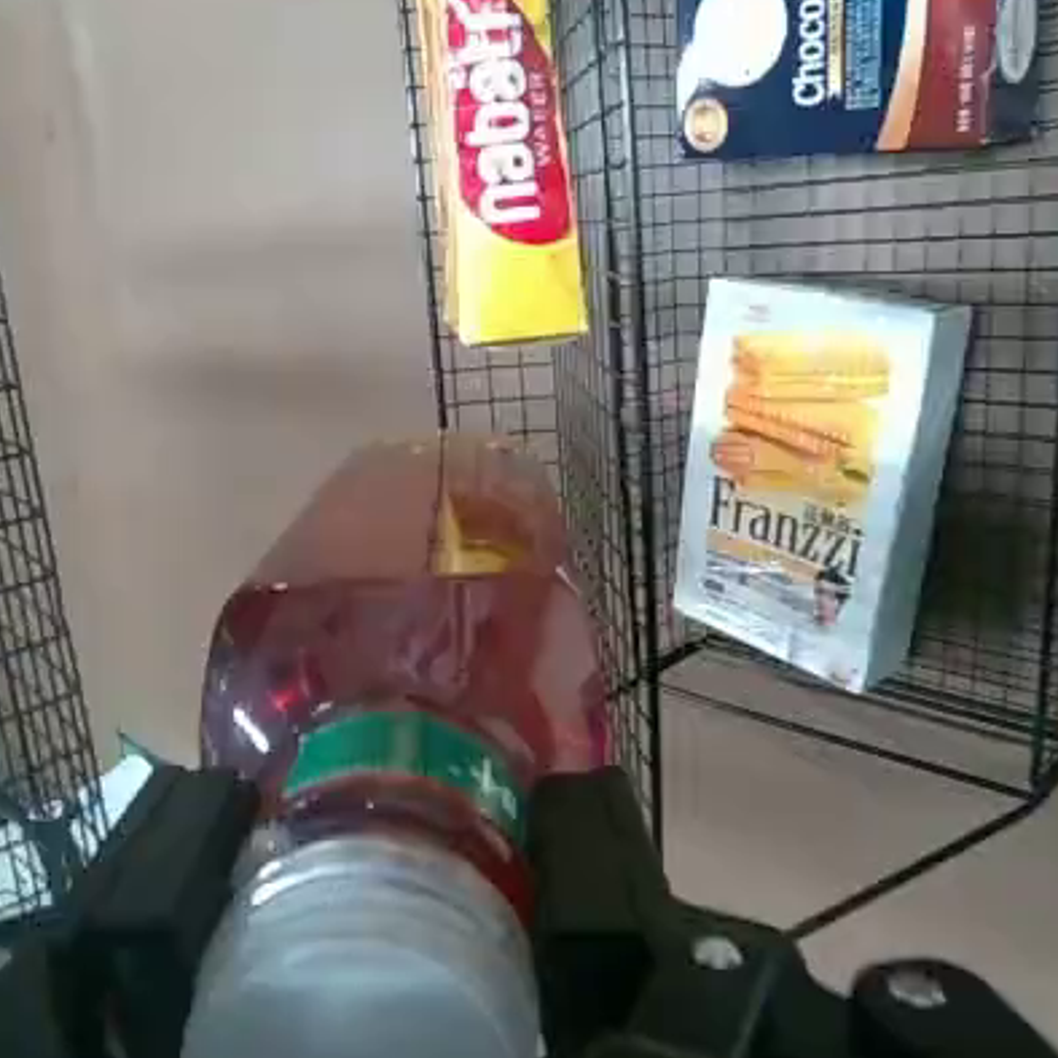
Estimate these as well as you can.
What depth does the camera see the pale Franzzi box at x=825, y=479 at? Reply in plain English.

The depth of the pale Franzzi box at x=825, y=479 is 16.3 in.

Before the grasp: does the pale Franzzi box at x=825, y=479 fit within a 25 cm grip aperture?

Yes

